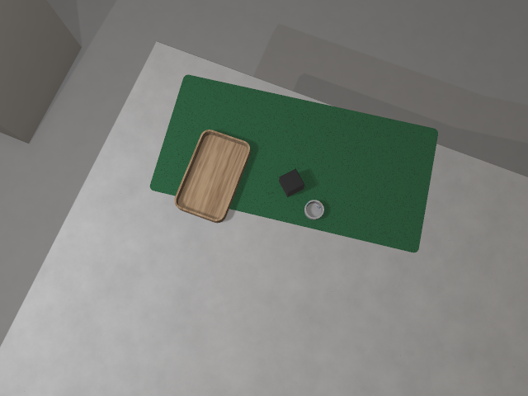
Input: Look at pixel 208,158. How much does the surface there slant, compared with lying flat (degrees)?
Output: 0 degrees
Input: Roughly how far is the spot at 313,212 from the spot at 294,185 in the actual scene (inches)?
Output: 2.8 inches
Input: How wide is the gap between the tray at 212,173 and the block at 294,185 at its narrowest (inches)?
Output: 3.0 inches
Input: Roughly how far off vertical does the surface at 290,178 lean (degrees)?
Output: 90 degrees
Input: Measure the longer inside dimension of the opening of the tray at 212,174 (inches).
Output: 6.6 inches
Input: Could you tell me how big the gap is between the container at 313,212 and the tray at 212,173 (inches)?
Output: 5.6 inches
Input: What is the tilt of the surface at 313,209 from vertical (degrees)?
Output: 89 degrees
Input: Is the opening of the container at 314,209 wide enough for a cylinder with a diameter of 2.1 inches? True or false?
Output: False
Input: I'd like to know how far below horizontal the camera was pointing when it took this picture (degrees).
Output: 77 degrees
